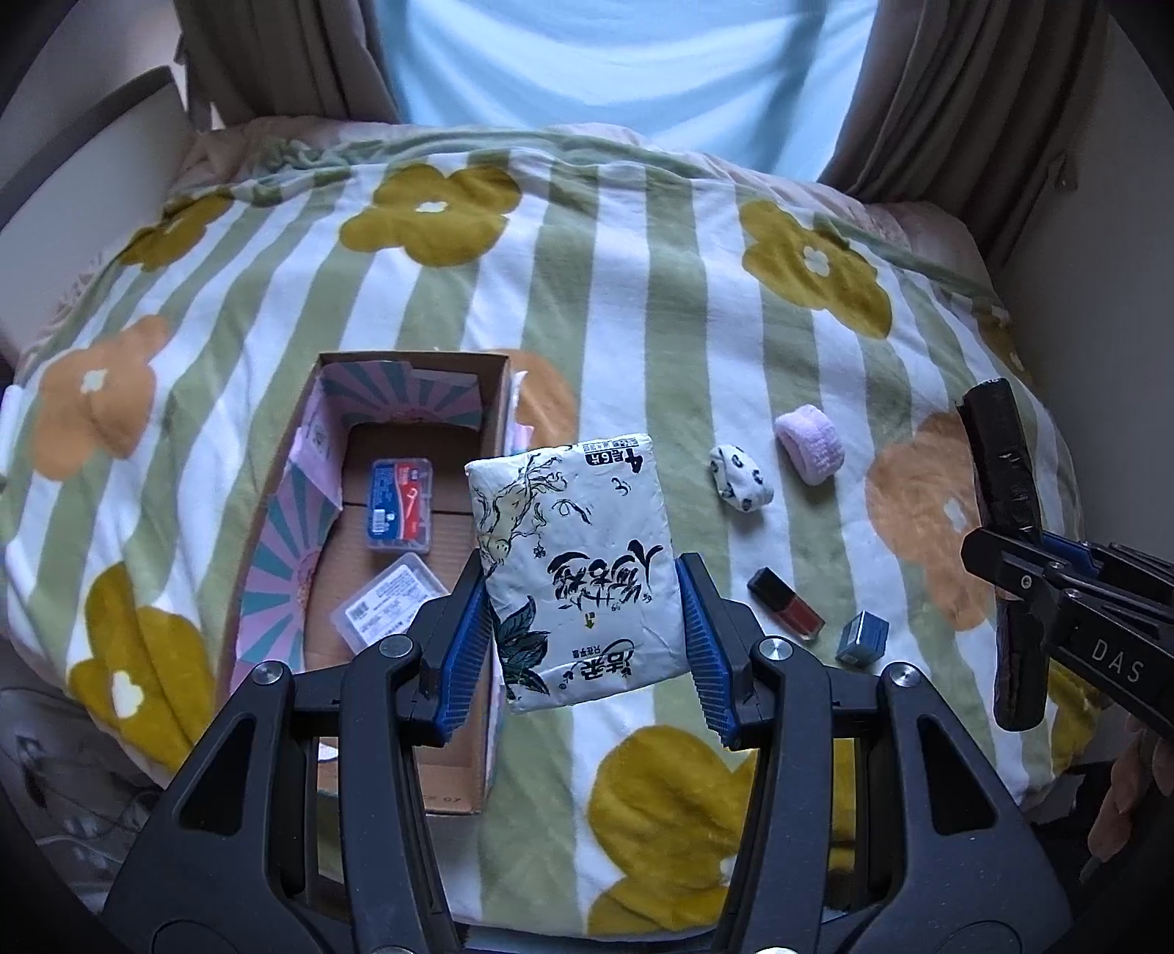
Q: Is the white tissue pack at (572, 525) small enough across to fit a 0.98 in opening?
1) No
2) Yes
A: 1
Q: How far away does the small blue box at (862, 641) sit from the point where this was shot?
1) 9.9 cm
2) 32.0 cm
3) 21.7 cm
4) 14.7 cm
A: 2
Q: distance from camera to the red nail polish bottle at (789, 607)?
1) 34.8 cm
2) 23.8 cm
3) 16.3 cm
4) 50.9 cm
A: 1
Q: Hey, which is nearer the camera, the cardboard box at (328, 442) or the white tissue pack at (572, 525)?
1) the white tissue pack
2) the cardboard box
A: 1
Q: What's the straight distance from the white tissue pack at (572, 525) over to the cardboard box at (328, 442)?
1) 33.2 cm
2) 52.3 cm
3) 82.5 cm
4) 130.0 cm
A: 1
